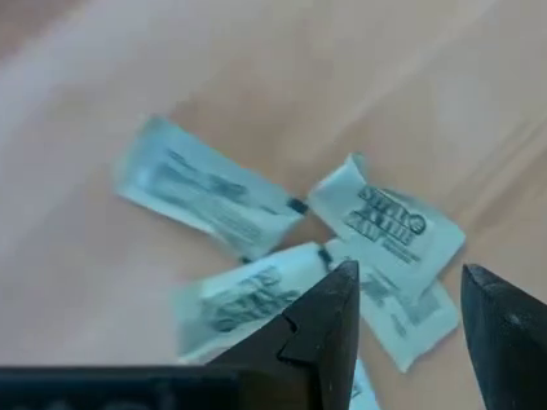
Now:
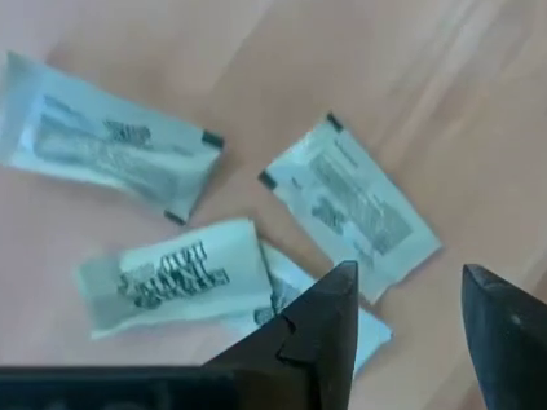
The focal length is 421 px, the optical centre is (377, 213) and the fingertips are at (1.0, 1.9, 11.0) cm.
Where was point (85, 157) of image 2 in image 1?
[188, 201]
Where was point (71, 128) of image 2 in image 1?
[185, 178]
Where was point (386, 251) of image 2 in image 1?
[418, 323]
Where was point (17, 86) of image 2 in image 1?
[147, 136]
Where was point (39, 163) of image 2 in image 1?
[147, 199]
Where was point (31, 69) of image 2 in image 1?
[164, 127]
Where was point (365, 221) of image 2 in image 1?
[404, 296]
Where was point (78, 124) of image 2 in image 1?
[191, 176]
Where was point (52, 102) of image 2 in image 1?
[174, 156]
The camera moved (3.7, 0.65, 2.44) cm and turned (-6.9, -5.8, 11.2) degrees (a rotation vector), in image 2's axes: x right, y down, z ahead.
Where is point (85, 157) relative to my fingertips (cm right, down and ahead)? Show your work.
Match in image 1: (188, 201)
Lens distortion: small
Corrected for the turn = (188, 201) rotated by (6.9, 5.8, -11.2) degrees = (232, 183)
Disparity in x = 232 − 85 = 147 px
Pixels from centre = 232 − 377 = -145 px
Depth = (focal length × move right − pixels from centre × move ahead) / disparity = (421 × 3.7 − (-145) × 2.44) / 147 = (1557.7 − (-353.8)) / 147 = 1911.5 / 147 = 13.0 cm
Right of the camera = (x − centre x) × depth / focal length = (85 − 377) × 13.0 / 421 = -9.0 cm
Down from the camera = (y − centre y) × depth / focal length = (157 − 213) × 13.0 / 421 = -1.7 cm
From the fingertips = (right, down, depth) − fingertips = (-9.0, -1.7, 13.0) − (1.0, 1.9, 11.0) = (-10.0, -3.6, 2.0) cm
If I closed now, would that point be between the fingertips? no
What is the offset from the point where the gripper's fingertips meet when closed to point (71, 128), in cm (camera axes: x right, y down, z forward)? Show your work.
Match in image 1: (185, 178)
Lens distortion: small
Corrected for the turn = (185, 178) rotated by (6.9, 5.8, -11.2) degrees = (224, 162)
Disparity in x = 224 − 71 = 153 px
Pixels from centre = 224 − 377 = -153 px
Depth = (focal length × move right − pixels from centre × move ahead) / disparity = (421 × 3.7 − (-153) × 2.44) / 153 = (1557.7 − (-373.32)) / 153 = 1931.02 / 153 = 12.6 cm
Right of the camera ≈ -9.3 cm
Down from the camera ≈ -2.6 cm
From the fingertips = (right, down, depth) − fingertips = (-9.3, -2.6, 12.6) − (1.0, 1.9, 11.0) = (-10.3, -4.5, 1.6) cm
If I closed now, would that point be between the fingertips? no
